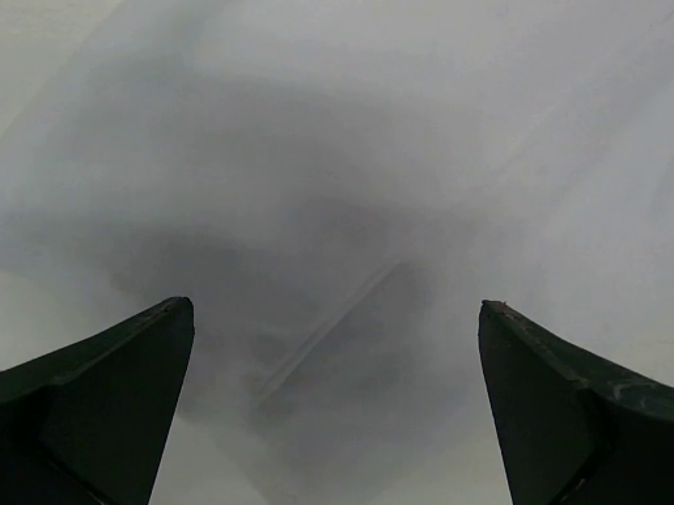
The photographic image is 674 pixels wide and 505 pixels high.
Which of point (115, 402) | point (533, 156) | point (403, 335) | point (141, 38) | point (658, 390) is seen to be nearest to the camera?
point (658, 390)

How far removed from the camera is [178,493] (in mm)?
233

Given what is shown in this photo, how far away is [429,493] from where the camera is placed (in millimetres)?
243

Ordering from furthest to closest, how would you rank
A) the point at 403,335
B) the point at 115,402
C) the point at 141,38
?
the point at 403,335 > the point at 141,38 > the point at 115,402

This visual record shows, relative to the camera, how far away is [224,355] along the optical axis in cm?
20.6

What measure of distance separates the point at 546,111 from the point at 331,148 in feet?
0.248

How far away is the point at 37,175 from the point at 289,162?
0.279 ft

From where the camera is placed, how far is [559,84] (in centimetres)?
17.2

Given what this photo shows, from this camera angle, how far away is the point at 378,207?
18.6 cm

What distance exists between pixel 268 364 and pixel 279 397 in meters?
0.017

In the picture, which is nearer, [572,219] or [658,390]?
[658,390]

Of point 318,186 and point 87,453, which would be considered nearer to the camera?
point 87,453

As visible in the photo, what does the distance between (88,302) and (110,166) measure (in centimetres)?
5.4

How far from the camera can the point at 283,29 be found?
0.528 feet

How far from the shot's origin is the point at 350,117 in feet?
0.566

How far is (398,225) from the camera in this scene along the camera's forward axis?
7.44 inches

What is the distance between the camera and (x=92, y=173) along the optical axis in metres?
0.175

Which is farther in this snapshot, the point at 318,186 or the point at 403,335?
the point at 403,335

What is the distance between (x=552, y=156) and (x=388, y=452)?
145mm

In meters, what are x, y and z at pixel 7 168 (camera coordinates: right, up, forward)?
(-0.110, 0.028, 0.173)

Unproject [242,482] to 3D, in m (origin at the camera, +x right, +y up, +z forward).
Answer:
(-0.043, -0.104, 0.233)

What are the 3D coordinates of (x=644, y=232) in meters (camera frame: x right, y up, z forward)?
(0.120, 0.008, 0.196)

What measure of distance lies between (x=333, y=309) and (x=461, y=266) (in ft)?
0.172
